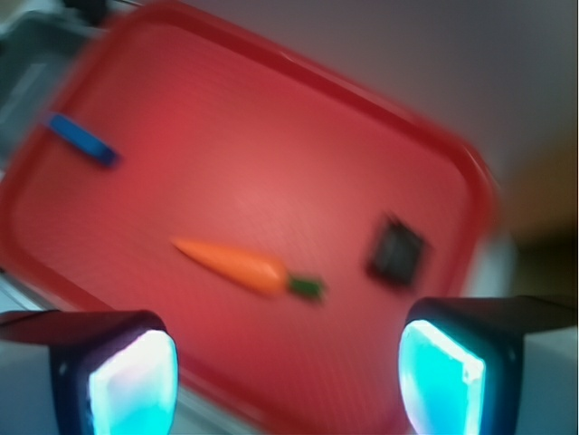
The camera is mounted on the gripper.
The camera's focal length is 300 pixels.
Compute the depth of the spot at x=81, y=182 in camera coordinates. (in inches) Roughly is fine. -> It's roughly 11 in from the lens.
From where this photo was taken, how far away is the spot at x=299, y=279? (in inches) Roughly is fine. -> About 10 in from the camera.
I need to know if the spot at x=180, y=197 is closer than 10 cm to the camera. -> no
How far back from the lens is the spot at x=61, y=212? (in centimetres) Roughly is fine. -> Close to 27 cm.
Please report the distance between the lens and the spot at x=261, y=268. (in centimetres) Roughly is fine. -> Depth: 25 cm.
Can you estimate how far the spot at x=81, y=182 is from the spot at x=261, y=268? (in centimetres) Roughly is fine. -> I'd say 19 cm.
